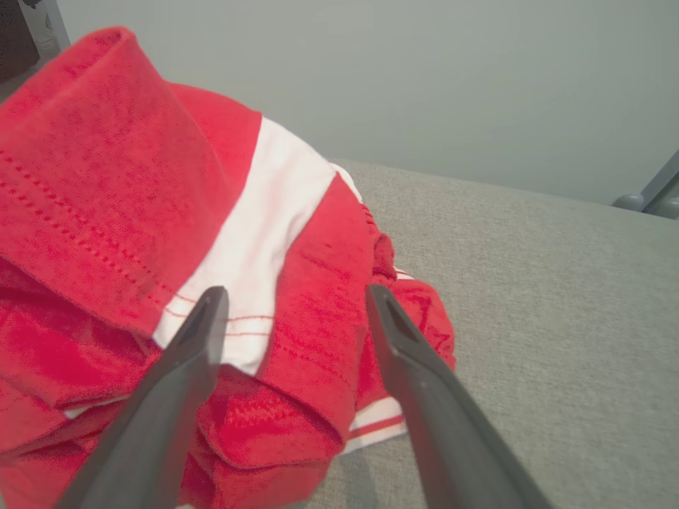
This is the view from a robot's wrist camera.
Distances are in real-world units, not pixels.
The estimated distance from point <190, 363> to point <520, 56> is 56.8 centimetres.
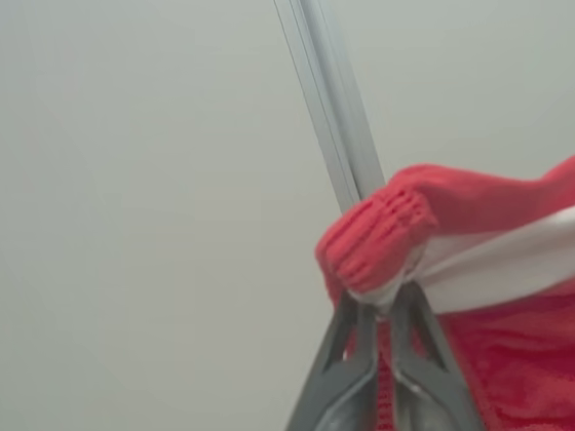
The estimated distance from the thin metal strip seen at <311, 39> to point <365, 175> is 17.5 centimetres.
